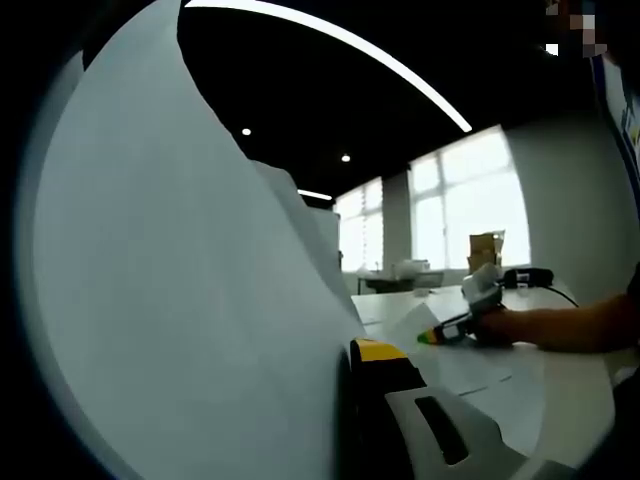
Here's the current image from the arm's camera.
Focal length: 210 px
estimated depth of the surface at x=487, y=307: 12 inches
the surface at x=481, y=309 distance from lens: 13 inches
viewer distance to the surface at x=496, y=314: 12 inches
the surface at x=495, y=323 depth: 11 inches
